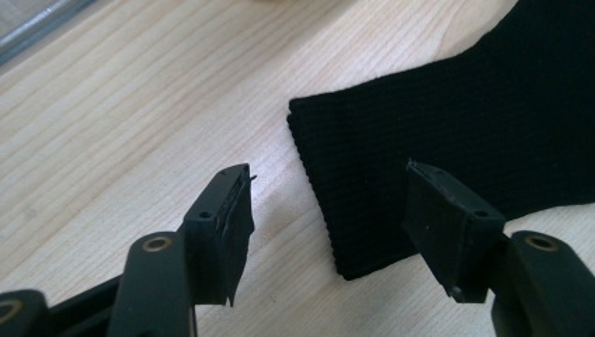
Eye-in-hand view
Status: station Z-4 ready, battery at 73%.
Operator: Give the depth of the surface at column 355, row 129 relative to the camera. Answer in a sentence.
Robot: In this image, the depth of the surface at column 355, row 129 is roughly 139 mm.
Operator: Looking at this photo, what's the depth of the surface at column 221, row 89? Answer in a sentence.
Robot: The distance from the camera to the surface at column 221, row 89 is 146 mm.
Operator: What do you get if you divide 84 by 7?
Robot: 12
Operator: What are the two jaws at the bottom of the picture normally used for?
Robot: They are used for gripping and picking things up.
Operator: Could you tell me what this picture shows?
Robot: Two black gripper fingers are poised over a black ribbed knit item lying on a light surface with a wood-grain look.
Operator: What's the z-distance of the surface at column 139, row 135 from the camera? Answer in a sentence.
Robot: The surface at column 139, row 135 lies at roughly 144 mm from the camera.
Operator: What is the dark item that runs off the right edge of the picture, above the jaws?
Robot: A black ribbed knit fabric item
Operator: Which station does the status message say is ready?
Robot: The station that is ready is Z-4.
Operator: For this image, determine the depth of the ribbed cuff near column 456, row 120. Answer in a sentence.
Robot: The distance between the lens and the ribbed cuff near column 456, row 120 is 139 mm.
